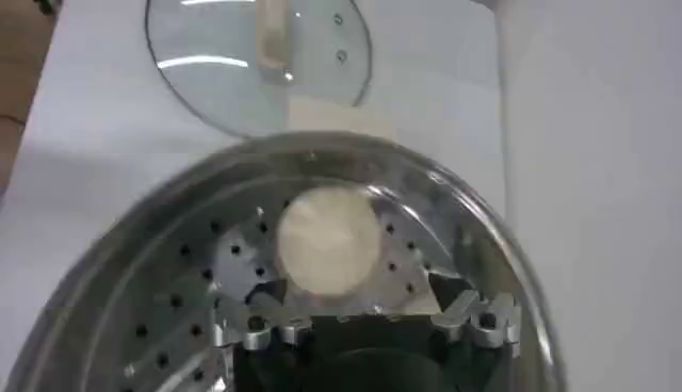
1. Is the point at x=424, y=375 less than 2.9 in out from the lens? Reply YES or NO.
NO.
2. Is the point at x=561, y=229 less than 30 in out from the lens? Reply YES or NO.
YES.
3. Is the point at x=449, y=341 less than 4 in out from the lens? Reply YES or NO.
NO.
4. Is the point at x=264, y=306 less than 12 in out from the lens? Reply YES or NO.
YES.
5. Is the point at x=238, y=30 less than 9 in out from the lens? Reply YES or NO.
NO.
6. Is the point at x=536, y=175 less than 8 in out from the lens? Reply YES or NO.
NO.
